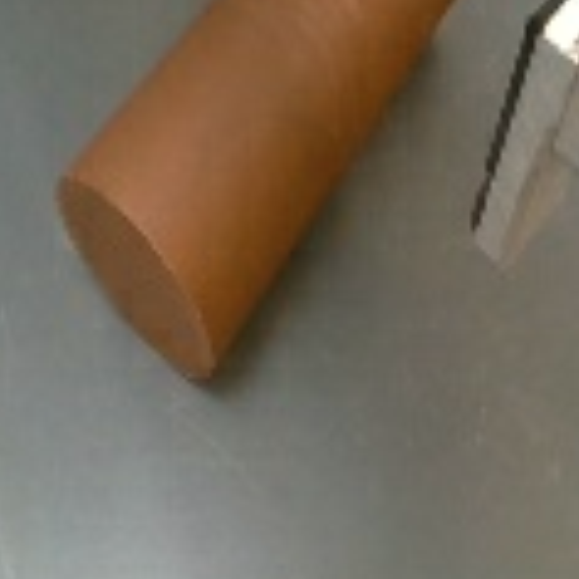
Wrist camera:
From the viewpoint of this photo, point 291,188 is 14.6 centimetres away.
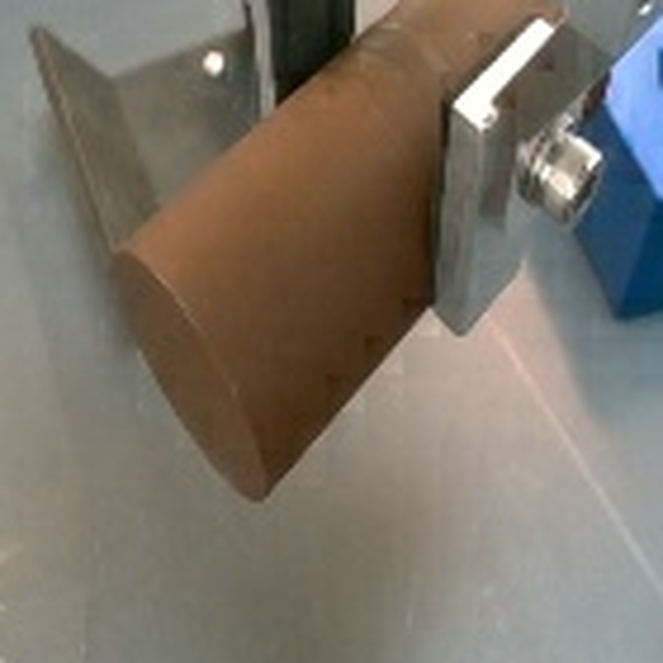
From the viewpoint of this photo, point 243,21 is 38.7 centimetres away.
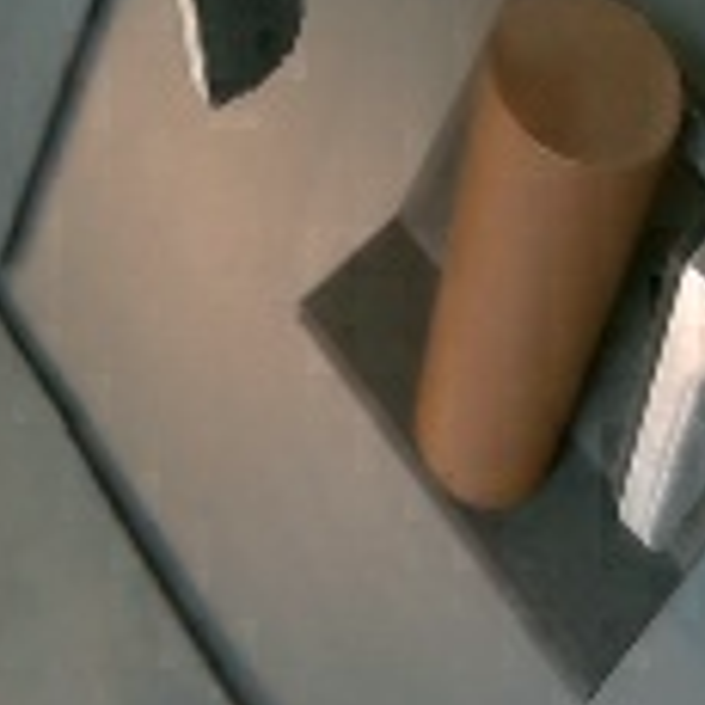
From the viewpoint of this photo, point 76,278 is 39.7 centimetres away.
